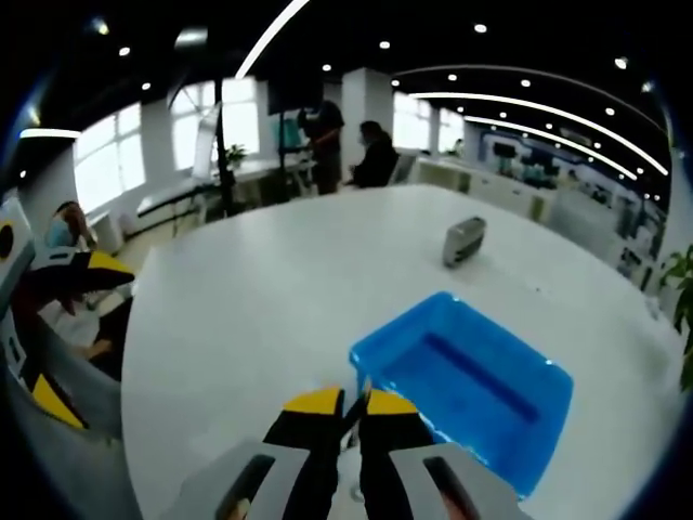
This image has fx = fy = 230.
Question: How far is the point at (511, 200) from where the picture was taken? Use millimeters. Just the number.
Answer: 1873

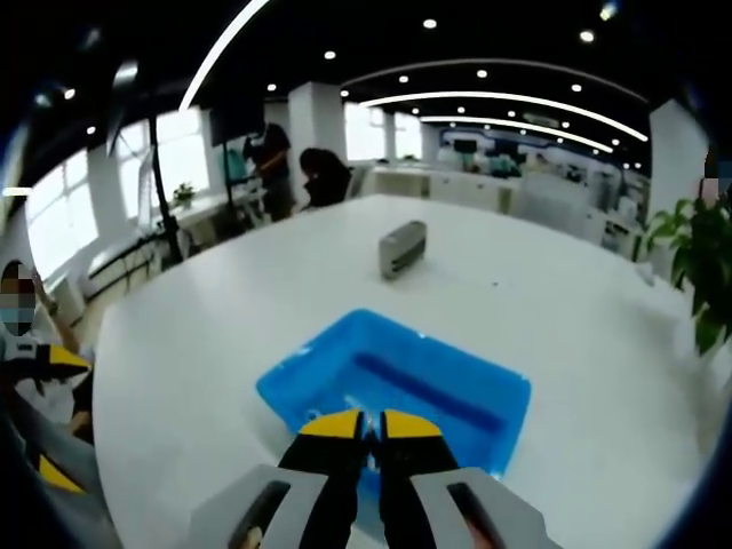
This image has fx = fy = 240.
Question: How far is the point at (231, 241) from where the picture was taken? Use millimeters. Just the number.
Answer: 618

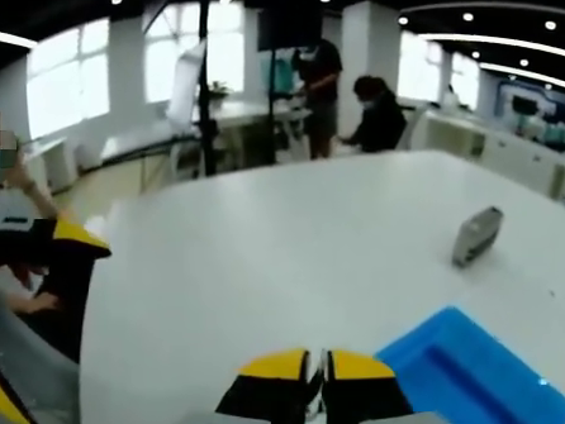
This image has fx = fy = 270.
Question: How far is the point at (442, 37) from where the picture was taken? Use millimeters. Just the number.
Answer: 3481

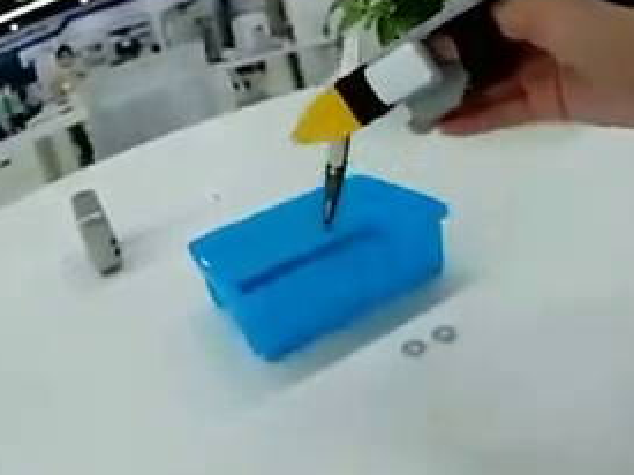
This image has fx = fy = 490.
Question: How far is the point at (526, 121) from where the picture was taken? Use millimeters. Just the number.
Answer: 243

